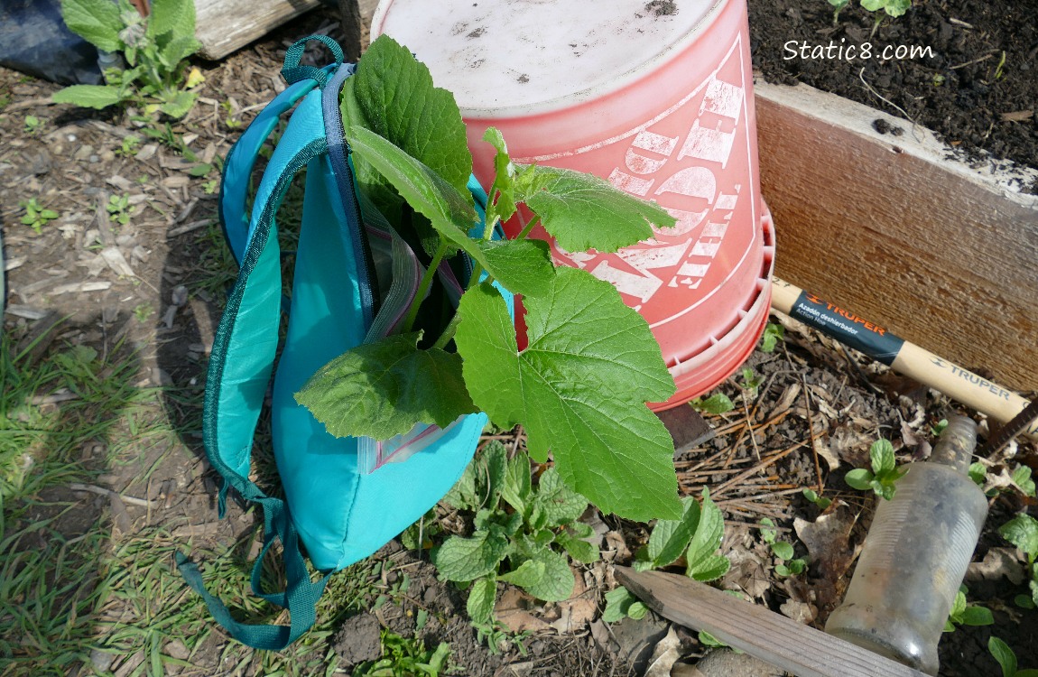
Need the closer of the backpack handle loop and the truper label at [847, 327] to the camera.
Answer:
the backpack handle loop
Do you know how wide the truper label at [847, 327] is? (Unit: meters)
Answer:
0.030 m
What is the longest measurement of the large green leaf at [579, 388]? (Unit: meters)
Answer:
0.176 m
